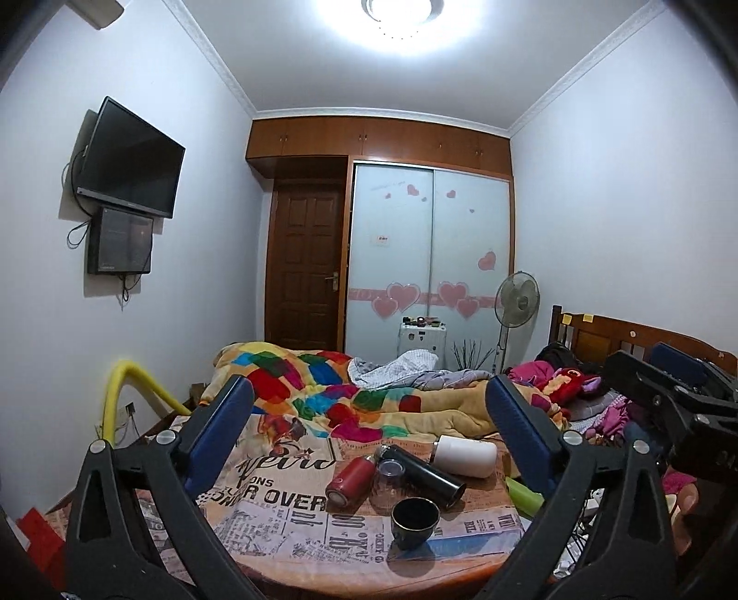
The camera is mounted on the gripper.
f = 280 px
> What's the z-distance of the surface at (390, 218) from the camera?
2.38 meters.
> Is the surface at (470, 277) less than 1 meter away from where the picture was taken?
No.
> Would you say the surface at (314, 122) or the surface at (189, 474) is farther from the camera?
The surface at (314, 122).
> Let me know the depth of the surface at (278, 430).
0.73 meters.
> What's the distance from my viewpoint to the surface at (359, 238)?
2.40 meters.
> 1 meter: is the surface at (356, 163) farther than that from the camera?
Yes.
